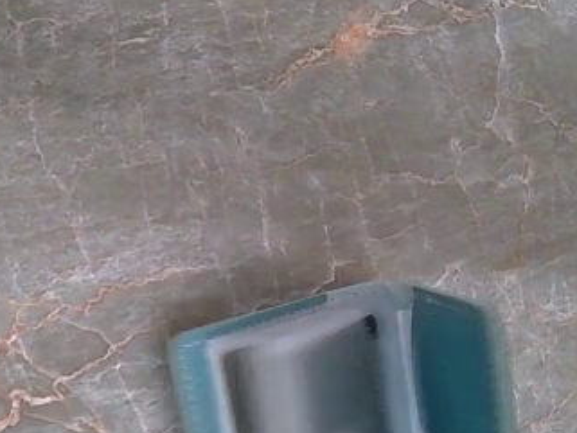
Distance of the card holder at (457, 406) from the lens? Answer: 8.8 inches
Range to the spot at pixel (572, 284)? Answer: 11.1 inches
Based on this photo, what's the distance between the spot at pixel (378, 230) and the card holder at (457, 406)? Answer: 2.4 inches
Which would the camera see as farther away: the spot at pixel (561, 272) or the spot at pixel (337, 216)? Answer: the spot at pixel (561, 272)
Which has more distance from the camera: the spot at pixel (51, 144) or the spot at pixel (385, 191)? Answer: the spot at pixel (385, 191)
